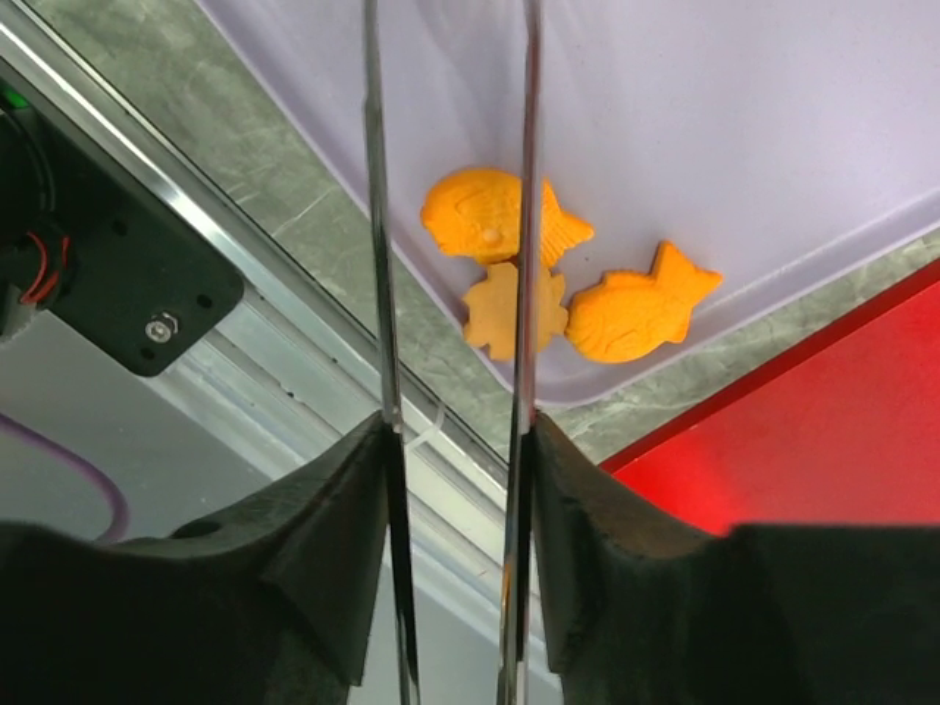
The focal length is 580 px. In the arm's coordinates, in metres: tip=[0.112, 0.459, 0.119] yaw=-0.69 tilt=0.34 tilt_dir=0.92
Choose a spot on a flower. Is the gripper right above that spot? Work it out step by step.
Flower: at (507, 313)
Going straight down, the gripper lands at: (472, 285)
Offset right in the image ≈ 0.014 m
Offset up in the image ≈ -0.012 m
Image right, in the arm's axes = (cos(yaw), sin(yaw)) = (cos(-0.69), sin(-0.69)) = (0.771, -0.637)
Image up, in the arm's axes = (-sin(yaw), cos(yaw)) = (0.637, 0.771)
Move = offset right · image right + offset up · image up = 0.014 · (0.771, -0.637) + (-0.012) · (0.637, 0.771) = (0.003, -0.018) m
Goal = tip + move = (0.112, 0.459) + (0.003, -0.018) = (0.115, 0.441) m
Length of the move = √(0.003² + (-0.018)²) = 0.018 m
Lined up (within 0.02 m)? 0.018 < 0.02, so yes
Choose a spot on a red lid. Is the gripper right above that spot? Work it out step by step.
Red lid: at (839, 426)
Going straight down, the gripper lands at: (472, 285)
Offset right in the image ≈ 0.176 m
Offset up in the image ≈ -0.081 m
Image right, in the arm's axes = (cos(yaw), sin(yaw)) = (cos(-0.69), sin(-0.69)) = (0.771, -0.637)
Image up, in the arm's axes = (-sin(yaw), cos(yaw)) = (0.637, 0.771)
Move = offset right · image right + offset up · image up = 0.176 · (0.771, -0.637) + (-0.081) · (0.637, 0.771) = (0.084, -0.175) m
Goal = tip + move = (0.112, 0.459) + (0.084, -0.175) = (0.196, 0.284) m
Length of the move = √(0.084² + (-0.175)²) = 0.194 m
Lined up (within 0.02 m)? 0.194 ≥ 0.02, so no
